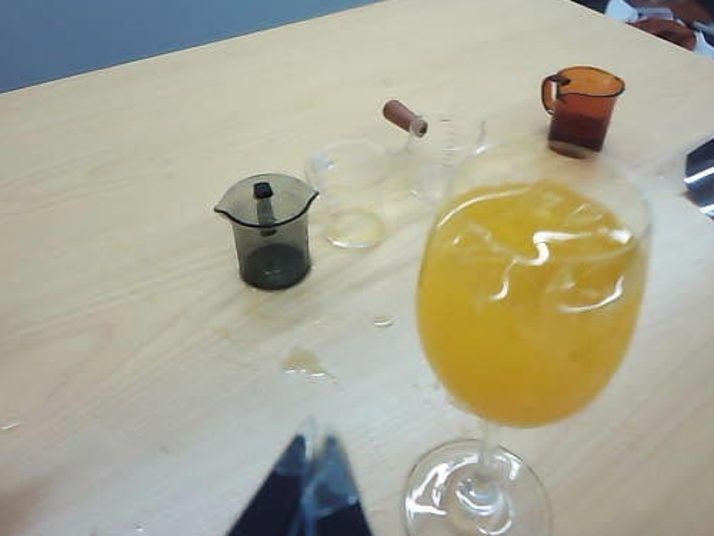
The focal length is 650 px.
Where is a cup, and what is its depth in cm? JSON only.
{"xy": [580, 95], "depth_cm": 55.3}
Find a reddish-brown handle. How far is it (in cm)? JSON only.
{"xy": [551, 83], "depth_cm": 60.8}
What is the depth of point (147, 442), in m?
0.36
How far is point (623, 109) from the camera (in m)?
0.66
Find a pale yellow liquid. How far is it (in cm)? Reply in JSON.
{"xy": [531, 273], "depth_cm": 20.6}
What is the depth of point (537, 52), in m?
0.76
